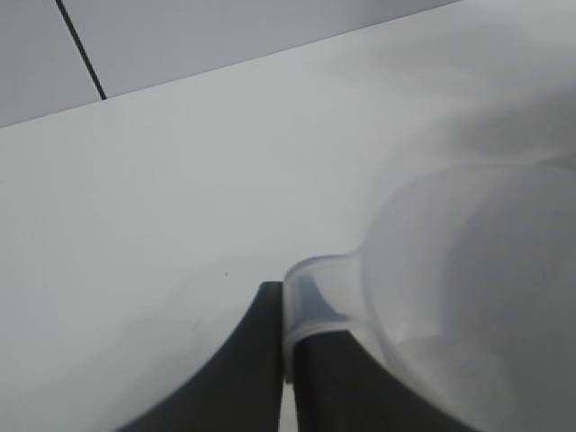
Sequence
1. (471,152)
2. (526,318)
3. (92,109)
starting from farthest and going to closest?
(92,109) > (471,152) > (526,318)

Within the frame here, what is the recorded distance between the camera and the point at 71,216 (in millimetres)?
248

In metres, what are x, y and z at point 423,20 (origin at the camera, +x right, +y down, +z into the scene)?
(0.102, -0.145, 0.368)

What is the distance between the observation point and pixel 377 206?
9.02 inches

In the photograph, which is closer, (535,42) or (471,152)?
(471,152)

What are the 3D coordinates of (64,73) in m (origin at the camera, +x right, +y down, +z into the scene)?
(-0.150, -0.086, 0.306)

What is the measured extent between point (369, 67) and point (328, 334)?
26.8 centimetres

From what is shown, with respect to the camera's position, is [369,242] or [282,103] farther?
[282,103]

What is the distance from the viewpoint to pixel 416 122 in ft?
0.901

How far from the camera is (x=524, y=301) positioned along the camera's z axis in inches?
7.18

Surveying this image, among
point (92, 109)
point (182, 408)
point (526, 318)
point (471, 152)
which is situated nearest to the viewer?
point (182, 408)

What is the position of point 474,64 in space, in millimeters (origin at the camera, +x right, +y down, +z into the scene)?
(121, -94, 313)

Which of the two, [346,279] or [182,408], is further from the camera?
[346,279]

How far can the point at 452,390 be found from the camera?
16.3 centimetres

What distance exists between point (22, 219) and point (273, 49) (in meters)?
0.206

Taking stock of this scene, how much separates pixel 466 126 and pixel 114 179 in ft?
0.666

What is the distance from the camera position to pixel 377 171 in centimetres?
24.8

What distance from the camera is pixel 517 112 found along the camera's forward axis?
0.887ft

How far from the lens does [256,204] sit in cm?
24.0

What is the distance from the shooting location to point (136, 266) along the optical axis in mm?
218

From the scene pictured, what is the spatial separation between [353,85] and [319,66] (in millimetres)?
37

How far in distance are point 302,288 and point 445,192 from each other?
0.462 ft

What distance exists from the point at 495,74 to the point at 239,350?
28.1 cm
